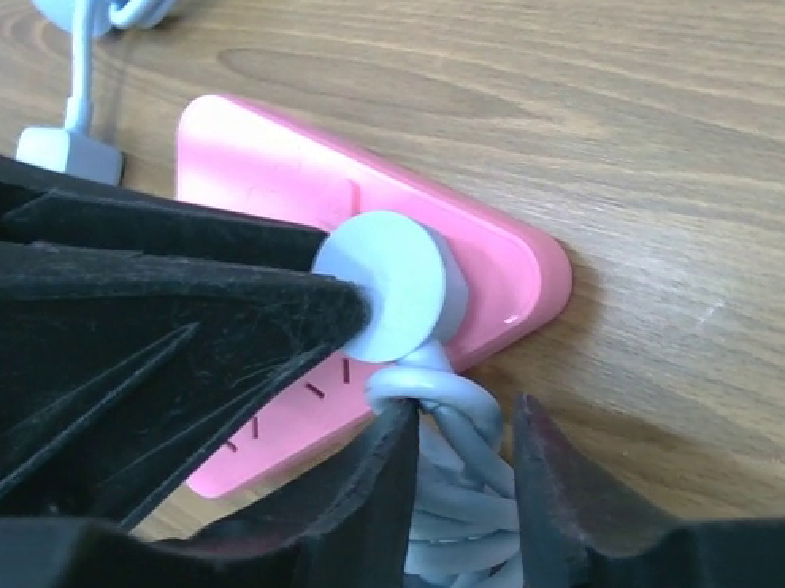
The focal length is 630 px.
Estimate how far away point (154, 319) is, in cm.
11.6
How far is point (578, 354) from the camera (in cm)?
18.7
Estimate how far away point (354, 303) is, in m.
0.140
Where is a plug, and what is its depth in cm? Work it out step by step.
Pixel: (62, 151)
Opposite edges: (19, 140), (123, 166)
Apparent size = √((123 − 19)² + (166 − 140)²) = 107 px
True size ≈ 4.7 cm
Depth = focal length × true size ÷ apparent size = 630 × 4.7 ÷ 107 = 27.7 cm
